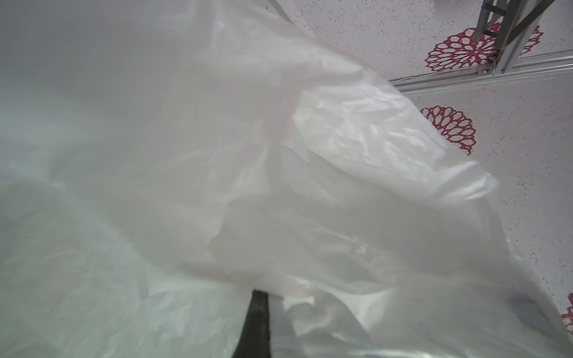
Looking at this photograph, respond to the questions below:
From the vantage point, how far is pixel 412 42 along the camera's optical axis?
53.1 cm

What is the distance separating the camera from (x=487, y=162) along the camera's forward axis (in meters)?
0.589

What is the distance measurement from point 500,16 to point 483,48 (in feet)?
0.910

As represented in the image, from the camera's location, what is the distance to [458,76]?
62.1 cm

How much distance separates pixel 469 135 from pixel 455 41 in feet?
0.883

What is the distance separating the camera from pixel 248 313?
6.9 centimetres

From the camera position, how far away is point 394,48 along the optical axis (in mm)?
555

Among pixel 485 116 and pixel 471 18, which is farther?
pixel 485 116

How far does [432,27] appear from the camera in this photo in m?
0.483

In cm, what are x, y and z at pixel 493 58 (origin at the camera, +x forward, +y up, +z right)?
(55.0, 30.5, 60.9)

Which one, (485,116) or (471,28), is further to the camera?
(485,116)

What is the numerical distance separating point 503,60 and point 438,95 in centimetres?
17.1

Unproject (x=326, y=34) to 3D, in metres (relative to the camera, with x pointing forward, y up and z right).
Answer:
(0.533, 0.357, 0.145)

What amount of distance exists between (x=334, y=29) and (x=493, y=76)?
479mm

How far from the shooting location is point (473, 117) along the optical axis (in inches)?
24.17

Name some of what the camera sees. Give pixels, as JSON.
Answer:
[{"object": "bag", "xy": [217, 155]}]

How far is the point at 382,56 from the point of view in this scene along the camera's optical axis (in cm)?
58.9
